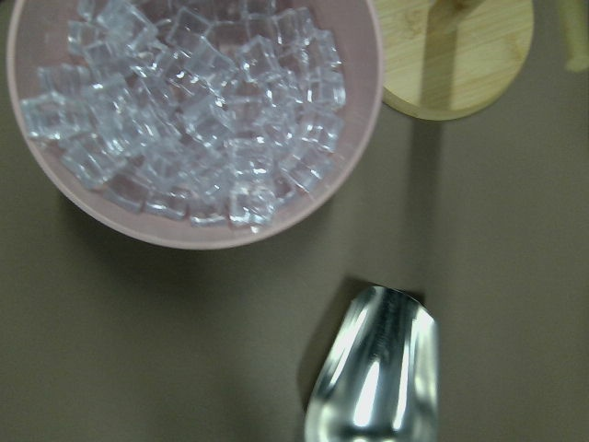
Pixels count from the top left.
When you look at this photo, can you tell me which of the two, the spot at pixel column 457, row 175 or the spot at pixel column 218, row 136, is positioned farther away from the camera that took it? The spot at pixel column 457, row 175.
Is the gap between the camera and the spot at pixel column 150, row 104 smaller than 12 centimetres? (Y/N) N.
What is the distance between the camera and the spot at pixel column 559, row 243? About 35.7 centimetres.
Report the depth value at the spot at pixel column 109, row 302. About 32.3 centimetres.
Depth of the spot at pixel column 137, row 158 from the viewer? About 26.5 centimetres.
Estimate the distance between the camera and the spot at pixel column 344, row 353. About 31.7 centimetres.
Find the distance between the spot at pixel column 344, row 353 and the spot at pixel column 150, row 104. About 22.1 centimetres.
